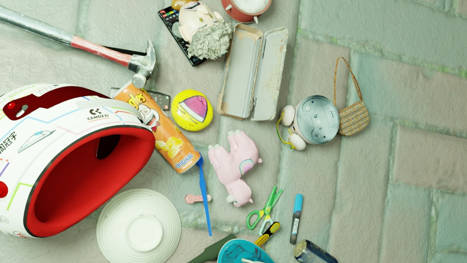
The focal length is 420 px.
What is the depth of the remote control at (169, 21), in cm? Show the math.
Edge pixels: (165, 8), (201, 63)
Actual span parallel to the image plane ~ 14.7 cm
Apparent span = sqrt((201 - 165)**2 + (63 - 8)**2) = 66 px
Depth = focal length * actual span / apparent span = 420 * 14.7 / 66 = 93.5 cm
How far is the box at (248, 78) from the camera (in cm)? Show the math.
Edge pixels: (256, 29), (242, 119)
Actual span parallel to the image plane ~ 20.7 cm
Apparent span = sqrt((256 - 242)**2 + (119 - 29)**2) = 91 px
Depth = focal length * actual span / apparent span = 420 * 20.7 / 91 = 95.5 cm
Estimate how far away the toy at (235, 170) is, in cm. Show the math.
Edge pixels: (228, 141), (252, 201)
Actual span parallel to the image plane ~ 14.4 cm
Apparent span = sqrt((252 - 228)**2 + (201 - 141)**2) = 65 px
Depth = focal length * actual span / apparent span = 420 * 14.4 / 65 = 93.0 cm
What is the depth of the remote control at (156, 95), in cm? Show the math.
Edge pixels: (111, 87), (170, 103)
Actual span parallel to the image plane ~ 13.0 cm
Apparent span = sqrt((170 - 111)**2 + (103 - 87)**2) = 61 px
Depth = focal length * actual span / apparent span = 420 * 13.0 / 61 = 89.5 cm
